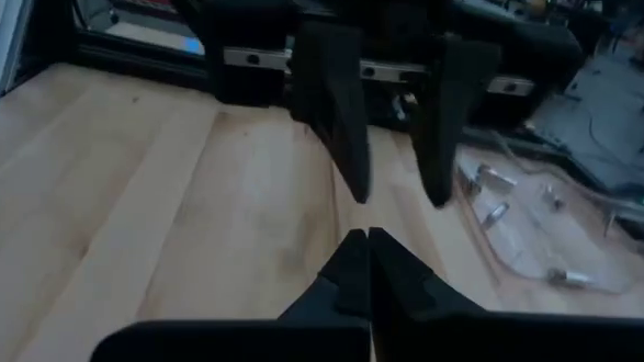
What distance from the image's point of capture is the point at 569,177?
533 mm

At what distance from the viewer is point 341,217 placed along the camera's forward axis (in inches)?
13.08

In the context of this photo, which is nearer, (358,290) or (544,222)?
(358,290)

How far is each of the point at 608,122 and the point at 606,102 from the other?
2.330 ft

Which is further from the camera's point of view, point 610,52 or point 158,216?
point 610,52

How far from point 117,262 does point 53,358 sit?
2.57 inches

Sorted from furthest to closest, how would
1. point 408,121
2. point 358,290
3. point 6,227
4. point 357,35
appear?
point 408,121
point 6,227
point 357,35
point 358,290

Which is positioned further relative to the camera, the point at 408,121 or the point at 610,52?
the point at 610,52

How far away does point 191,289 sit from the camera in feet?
0.778

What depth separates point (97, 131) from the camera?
0.343 m

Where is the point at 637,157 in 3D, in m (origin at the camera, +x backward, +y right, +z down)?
(-3.146, 2.831, -0.211)

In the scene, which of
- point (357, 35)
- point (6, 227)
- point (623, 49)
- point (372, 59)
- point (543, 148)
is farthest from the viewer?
point (623, 49)

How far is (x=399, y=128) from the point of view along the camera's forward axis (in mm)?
503

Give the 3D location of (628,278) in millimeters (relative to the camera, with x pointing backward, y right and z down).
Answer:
(-370, 323, 103)

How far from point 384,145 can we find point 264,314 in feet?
0.961

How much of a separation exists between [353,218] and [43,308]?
234 millimetres

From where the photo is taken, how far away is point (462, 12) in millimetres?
181

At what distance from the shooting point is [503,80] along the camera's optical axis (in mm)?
189

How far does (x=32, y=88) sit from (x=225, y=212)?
264 millimetres

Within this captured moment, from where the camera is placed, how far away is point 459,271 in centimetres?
31.5

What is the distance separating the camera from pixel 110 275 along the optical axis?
0.230 m

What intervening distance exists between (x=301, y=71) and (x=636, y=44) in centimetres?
540.6

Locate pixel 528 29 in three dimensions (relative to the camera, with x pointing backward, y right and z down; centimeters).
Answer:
(-18.2, 10.6, -7.8)
